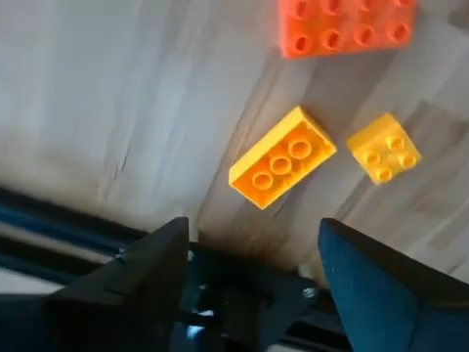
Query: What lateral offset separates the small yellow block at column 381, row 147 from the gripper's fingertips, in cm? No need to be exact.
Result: Right: 8 cm.
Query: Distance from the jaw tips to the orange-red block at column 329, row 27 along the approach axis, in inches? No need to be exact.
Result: Roughly 3 in.
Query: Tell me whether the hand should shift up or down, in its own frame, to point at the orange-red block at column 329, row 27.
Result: Up.
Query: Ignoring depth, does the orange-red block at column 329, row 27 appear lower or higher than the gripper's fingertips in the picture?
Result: Higher.
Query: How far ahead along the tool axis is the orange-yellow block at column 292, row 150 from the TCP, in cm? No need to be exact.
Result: Roughly 9 cm.
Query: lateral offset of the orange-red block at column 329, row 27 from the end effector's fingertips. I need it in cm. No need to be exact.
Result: Right: 4 cm.
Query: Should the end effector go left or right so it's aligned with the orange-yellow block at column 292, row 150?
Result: Right.
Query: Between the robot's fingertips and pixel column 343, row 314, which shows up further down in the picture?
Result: Pixel column 343, row 314.
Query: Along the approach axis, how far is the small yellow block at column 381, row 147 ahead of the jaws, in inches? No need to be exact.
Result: Roughly 3 in.
